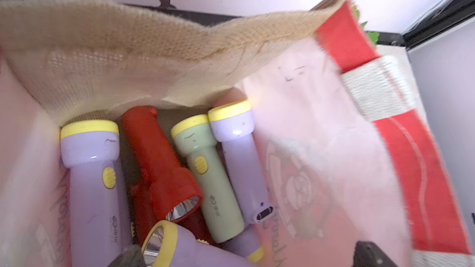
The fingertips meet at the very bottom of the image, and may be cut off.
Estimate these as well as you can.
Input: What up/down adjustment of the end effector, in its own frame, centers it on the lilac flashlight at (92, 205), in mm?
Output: down: 74
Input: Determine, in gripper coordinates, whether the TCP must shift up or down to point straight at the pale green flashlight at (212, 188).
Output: down
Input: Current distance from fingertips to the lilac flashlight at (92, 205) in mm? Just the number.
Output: 177
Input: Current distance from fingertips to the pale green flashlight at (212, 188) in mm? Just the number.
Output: 175
